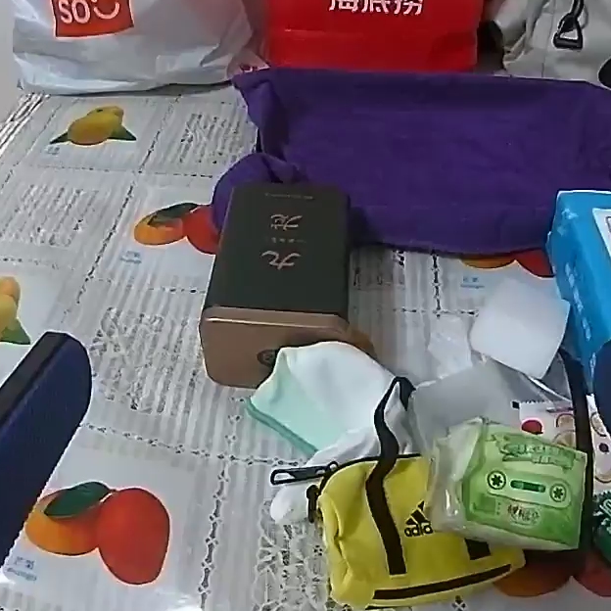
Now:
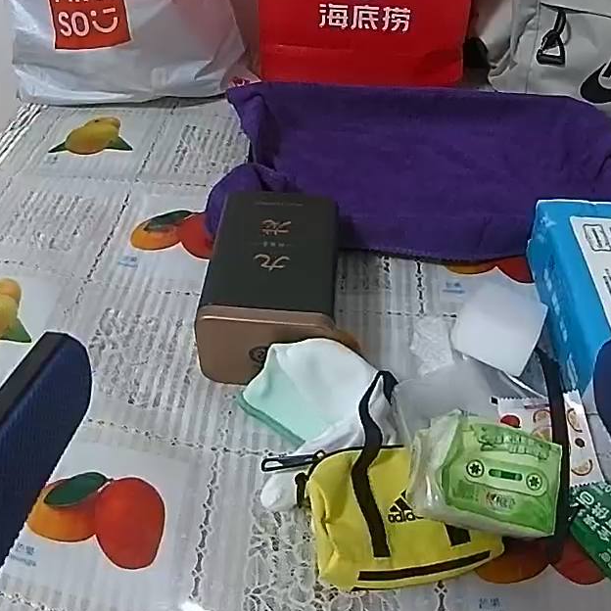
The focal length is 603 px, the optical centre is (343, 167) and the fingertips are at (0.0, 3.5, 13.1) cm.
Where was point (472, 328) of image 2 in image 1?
[492, 327]
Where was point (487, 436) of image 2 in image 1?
[509, 445]
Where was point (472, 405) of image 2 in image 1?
[493, 412]
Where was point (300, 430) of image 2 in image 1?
[311, 437]
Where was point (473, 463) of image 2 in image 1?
[495, 475]
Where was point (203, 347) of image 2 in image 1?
[209, 349]
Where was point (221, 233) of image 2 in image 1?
[228, 228]
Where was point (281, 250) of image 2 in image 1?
[291, 246]
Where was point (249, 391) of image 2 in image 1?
[257, 395]
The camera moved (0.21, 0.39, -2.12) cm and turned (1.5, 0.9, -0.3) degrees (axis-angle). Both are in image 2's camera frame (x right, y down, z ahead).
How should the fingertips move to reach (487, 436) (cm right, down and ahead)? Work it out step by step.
Match in image 1: (509, 445)
Lens distortion: too large to triangulate
Depth ~ 27.4 cm
Right of the camera ~ 7.2 cm
Down from the camera ~ 13.5 cm
From the fingertips = (right, down, depth) - fingertips = (7.2, 13.5, 27.4) - (0.0, 3.5, 13.1) = (7.2, 10.0, 14.3) cm
Between the fingers? no
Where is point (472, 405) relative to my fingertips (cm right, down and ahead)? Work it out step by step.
Match in image 1: (493, 412)
Lens distortion: noticeable, but triangulation still works here
With the camera's turn undone = (493, 412) rotated by (-1.5, -0.9, 0.3) degrees = (483, 430)
Disparity in y = 430 - 405 = 25 px
Pixels from centre = 430 - 167 = 263 px
Depth = (focal length * move down - pixels from centre * move ahead) / disparity = (603 * 0.39 - 263 * (-2.12)) / 25 = (235.17 - (-557.56)) / 25 = 792.73 / 25 = 31.7 cm
Right of the camera ~ 7.3 cm
Down from the camera ~ 13.5 cm
From the fingertips = (right, down, depth) - fingertips = (7.3, 13.5, 31.7) - (0.0, 3.5, 13.1) = (7.3, 10.0, 18.6) cm
Between the fingers? no
